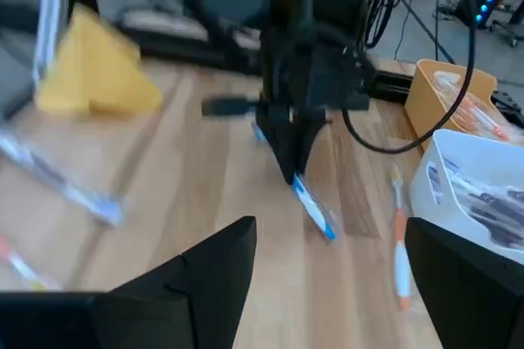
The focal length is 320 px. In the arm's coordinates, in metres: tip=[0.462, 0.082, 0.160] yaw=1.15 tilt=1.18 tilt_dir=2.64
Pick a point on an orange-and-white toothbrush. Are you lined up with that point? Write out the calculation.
Orange-and-white toothbrush: at (400, 279)
Where the gripper would land, going straight down: below the image
Gap right in the image ≈ 0.121 m
Gap up in the image ≈ 0.084 m
Image right, in the arm's axes = (cos(yaw), sin(yaw)) = (cos(1.15), sin(1.15)) = (0.408, 0.913)
Image up, in the arm's axes = (-sin(yaw), cos(yaw)) = (-0.913, 0.408)
Move = gap right × image right + gap up × image up = 0.121 × (0.408, 0.913) + 0.084 × (-0.913, 0.408) = (-0.027, 0.145) m
Target = tip + move = (0.462, 0.082) + (-0.027, 0.145) = (0.435, 0.227) m
Length of the move = √((-0.027)² + 0.145²) = 0.147 m
Lined up (within 0.02 m)? 0.147 ≥ 0.02, so no
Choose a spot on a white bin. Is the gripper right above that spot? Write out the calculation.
White bin: at (501, 164)
Where the gripper would land, going straight down: below the image
Gap right in the image ≈ 0.256 m
Gap up in the image ≈ 0.216 m
Image right, in the arm's axes = (cos(yaw), sin(yaw)) = (cos(1.15), sin(1.15)) = (0.408, 0.913)
Image up, in the arm's axes = (-sin(yaw), cos(yaw)) = (-0.913, 0.408)
Move = gap right × image right + gap up × image up = 0.256 × (0.408, 0.913) + 0.216 × (-0.913, 0.408) = (-0.093, 0.322) m
Target = tip + move = (0.462, 0.082) + (-0.093, 0.322) = (0.369, 0.404) m
Length of the move = √((-0.093)² + 0.322²) = 0.335 m
Lined up (within 0.02 m)? 0.335 ≥ 0.02, so no
